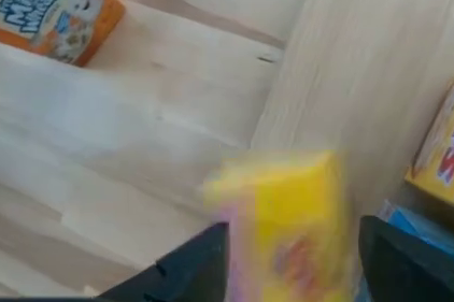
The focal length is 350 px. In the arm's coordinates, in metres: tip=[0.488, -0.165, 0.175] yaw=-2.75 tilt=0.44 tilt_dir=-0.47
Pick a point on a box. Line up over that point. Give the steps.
Box: at (51, 15)
Where the gripper would land: (301, 224)
Error right in the image ~ -0.207 m
Error up in the image ~ 0.131 m
Image right, in the arm's axes = (cos(yaw), sin(yaw)) = (cos(-2.75), sin(-2.75)) = (-0.924, -0.382)
Image up, in the arm's axes = (-sin(yaw), cos(yaw)) = (0.382, -0.924)
Move = error right * image right + error up * image up = -0.207 * (-0.924, -0.382) + 0.131 * (0.382, -0.924) = (0.241, -0.042) m
Target = tip + move = (0.488, -0.165) + (0.241, -0.042) = (0.729, -0.207) m
Length of the move = sqrt(0.241**2 + (-0.042)**2) = 0.245 m
Lined up before the move (within 0.02 m)? 0.245 >= 0.02, so no
